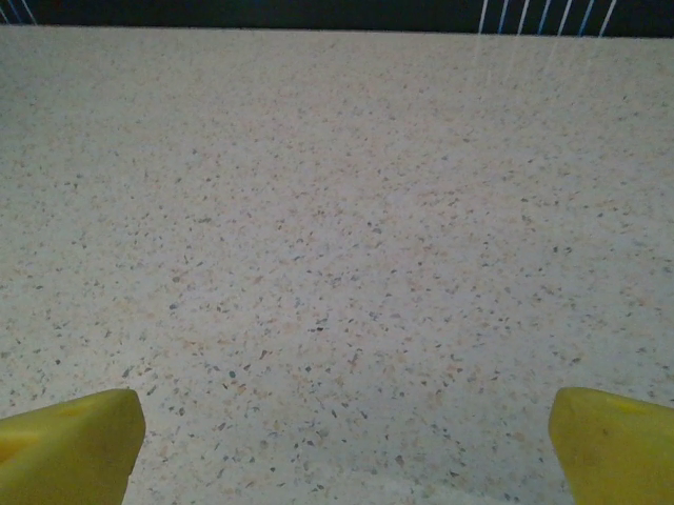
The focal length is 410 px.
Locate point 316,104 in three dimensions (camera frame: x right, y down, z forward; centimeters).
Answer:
(-1.7, -12.0, 32.4)

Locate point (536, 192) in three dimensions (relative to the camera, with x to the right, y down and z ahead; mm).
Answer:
(118, -39, 245)

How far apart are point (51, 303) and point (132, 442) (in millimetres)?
157

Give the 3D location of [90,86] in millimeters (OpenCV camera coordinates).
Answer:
(-222, -152, 364)

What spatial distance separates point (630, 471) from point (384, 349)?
117 mm

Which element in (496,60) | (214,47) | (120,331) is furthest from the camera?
(214,47)

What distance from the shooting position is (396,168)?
0.872 ft

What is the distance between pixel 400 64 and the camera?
0.363 meters

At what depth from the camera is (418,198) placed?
246 mm

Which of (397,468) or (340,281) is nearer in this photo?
(397,468)

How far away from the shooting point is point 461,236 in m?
0.225

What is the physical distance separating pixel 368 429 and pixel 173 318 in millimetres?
106

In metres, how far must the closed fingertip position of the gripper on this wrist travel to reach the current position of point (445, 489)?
0.080

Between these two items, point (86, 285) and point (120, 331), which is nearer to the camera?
point (120, 331)

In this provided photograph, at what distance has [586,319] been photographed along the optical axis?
187 mm

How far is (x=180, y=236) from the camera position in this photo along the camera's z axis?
0.235 metres

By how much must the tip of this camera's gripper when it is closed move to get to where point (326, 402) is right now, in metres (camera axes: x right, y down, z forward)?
(-0.006, 0.025, 0.075)

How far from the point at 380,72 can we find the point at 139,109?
20.4 centimetres

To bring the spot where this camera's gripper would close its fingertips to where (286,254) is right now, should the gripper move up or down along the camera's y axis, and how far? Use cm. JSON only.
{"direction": "up", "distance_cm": 3.6}

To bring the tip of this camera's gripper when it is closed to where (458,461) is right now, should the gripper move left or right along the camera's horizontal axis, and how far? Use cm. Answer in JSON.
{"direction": "right", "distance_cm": 4.3}

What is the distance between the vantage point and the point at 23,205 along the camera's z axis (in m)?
0.261

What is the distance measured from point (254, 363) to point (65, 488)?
0.369 ft

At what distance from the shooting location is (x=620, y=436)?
2.81 inches

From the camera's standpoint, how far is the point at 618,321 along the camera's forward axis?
0.185 m

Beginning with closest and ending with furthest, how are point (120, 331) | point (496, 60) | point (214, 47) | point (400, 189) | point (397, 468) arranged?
1. point (397, 468)
2. point (120, 331)
3. point (400, 189)
4. point (496, 60)
5. point (214, 47)

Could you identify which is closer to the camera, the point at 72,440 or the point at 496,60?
the point at 72,440

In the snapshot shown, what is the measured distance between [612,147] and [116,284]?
1.033 feet
